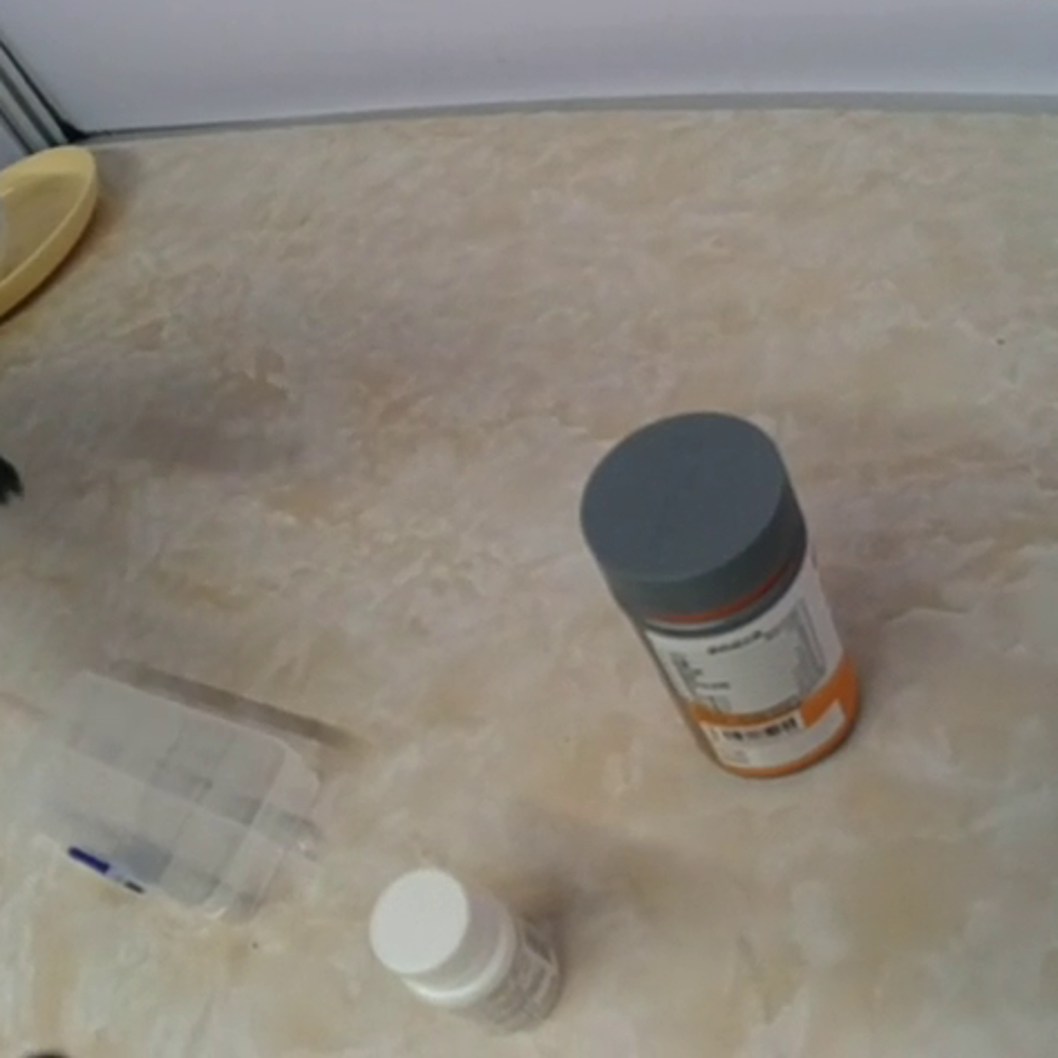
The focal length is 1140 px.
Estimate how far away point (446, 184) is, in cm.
60.1
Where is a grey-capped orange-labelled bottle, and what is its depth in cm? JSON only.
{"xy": [694, 526], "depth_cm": 26.3}
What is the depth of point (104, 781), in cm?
42.3
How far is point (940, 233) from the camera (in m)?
0.45
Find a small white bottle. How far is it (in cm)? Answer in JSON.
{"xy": [446, 936], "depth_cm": 27.4}
